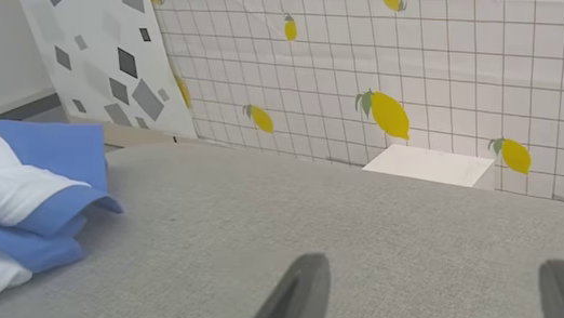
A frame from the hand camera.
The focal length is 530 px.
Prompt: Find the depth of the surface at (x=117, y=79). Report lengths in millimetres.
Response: Roughly 1532 millimetres.

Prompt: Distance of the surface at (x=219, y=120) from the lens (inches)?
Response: I'd say 53.2 inches.

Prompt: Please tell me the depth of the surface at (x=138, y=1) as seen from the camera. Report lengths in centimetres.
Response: It's about 134.1 centimetres away.

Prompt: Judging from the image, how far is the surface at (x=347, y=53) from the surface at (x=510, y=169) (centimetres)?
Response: 37.4 centimetres

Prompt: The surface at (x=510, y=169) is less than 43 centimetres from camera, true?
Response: no

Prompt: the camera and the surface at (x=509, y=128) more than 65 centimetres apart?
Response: yes

